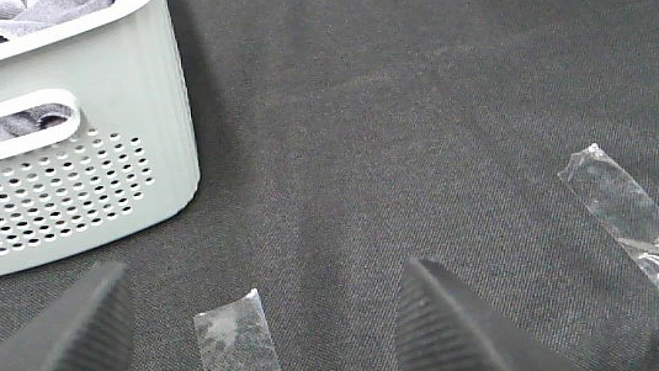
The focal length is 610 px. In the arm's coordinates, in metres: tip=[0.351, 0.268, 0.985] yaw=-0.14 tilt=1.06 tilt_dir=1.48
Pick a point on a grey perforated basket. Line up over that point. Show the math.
Grey perforated basket: at (57, 185)
Where the gripper would land: below the picture
Offset right in the picture ≈ -0.133 m
Offset up in the picture ≈ 0.161 m
Picture right, in the arm's axes = (cos(yaw), sin(yaw)) = (cos(-0.14), sin(-0.14)) = (0.990, -0.140)
Picture up, in the arm's axes = (-sin(yaw), cos(yaw)) = (0.140, 0.990)
Move = offset right × picture right + offset up × picture up = -0.133 × (0.990, -0.140) + 0.161 × (0.140, 0.990) = (-0.109, 0.178) m
Target = tip + move = (0.351, 0.268) + (-0.109, 0.178) = (0.242, 0.446) m
Length of the move = √((-0.109)² + 0.178²) = 0.209 m
Lined up already (within 0.02 m)? 0.209 ≥ 0.02, so no
